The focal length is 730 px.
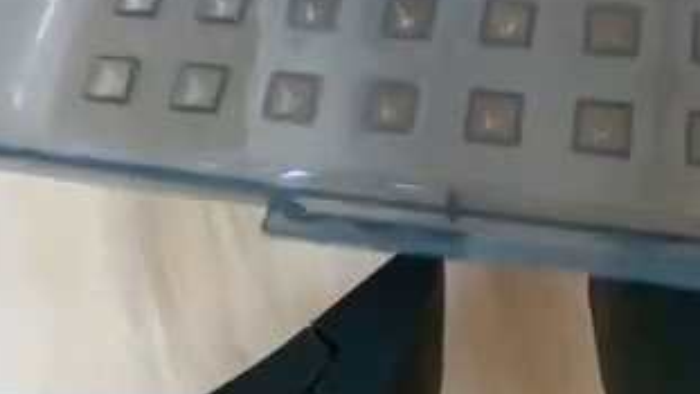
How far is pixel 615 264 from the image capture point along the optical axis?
0.091 metres

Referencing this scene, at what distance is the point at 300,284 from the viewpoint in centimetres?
14.3

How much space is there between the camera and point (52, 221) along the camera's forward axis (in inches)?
6.27

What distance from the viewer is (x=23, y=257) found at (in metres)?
0.161

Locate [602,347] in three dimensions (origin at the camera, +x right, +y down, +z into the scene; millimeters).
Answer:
(34, 20, 96)

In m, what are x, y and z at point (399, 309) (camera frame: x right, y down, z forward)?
(0.006, 0.012, 0.080)

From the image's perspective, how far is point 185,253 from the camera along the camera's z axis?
150mm

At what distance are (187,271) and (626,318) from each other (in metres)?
0.091

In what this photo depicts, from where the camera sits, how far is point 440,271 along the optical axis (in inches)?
3.73

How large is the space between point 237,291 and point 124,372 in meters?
0.028

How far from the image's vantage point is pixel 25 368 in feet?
0.519

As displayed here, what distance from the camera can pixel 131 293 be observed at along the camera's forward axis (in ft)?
0.501

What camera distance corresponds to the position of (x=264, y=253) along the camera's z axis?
0.478 ft

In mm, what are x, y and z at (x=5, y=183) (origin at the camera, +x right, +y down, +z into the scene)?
(-71, -3, 163)
